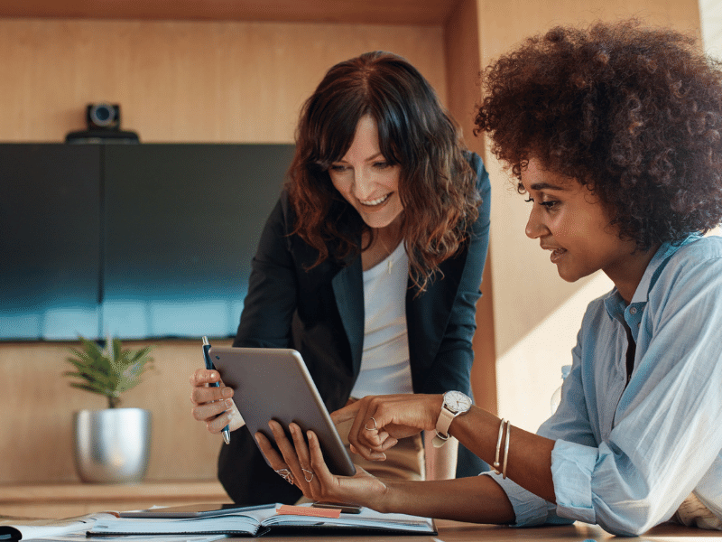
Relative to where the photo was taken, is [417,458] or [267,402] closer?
[267,402]

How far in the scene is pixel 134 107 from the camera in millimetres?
3389

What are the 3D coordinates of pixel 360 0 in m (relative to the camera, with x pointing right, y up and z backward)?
(0.00, 1.16, -3.40)

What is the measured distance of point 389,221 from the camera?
1.58 m

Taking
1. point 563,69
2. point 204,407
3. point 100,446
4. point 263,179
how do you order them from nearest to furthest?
point 563,69 < point 204,407 < point 100,446 < point 263,179

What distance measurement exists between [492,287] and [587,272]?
5.93ft

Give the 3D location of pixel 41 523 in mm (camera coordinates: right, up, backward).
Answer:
(-416, -329, -1002)

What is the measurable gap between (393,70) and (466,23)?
1.89 m

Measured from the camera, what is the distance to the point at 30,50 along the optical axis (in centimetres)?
336

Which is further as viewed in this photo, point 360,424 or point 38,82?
point 38,82

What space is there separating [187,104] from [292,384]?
2.61 m

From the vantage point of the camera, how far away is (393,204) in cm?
158

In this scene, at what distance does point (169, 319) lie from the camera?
3.17 meters

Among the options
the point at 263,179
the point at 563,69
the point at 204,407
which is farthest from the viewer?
the point at 263,179

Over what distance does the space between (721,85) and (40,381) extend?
9.39 ft

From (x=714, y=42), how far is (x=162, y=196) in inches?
105

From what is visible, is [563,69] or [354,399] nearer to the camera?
[563,69]

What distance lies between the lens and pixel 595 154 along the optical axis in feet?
3.44

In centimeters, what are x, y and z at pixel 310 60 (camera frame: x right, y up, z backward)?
(-23, 94, -352)

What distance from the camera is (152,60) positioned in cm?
343

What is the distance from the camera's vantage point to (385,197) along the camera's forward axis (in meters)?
1.56

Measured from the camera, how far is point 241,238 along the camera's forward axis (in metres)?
3.25

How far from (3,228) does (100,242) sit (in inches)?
15.6
